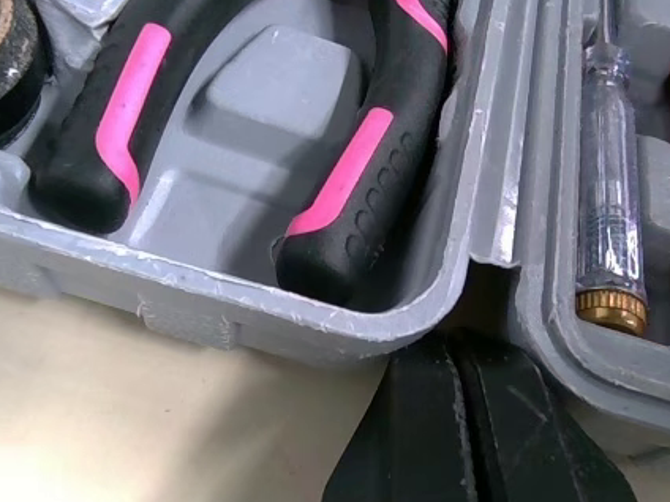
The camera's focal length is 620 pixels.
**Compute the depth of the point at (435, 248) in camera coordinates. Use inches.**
3.1 in.

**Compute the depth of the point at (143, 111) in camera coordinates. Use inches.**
3.5 in.

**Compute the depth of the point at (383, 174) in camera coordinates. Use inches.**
3.4 in.

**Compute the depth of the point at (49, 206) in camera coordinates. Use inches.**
3.3 in.

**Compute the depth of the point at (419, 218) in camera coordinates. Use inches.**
3.5 in.

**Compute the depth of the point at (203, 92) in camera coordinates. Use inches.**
3.9 in.

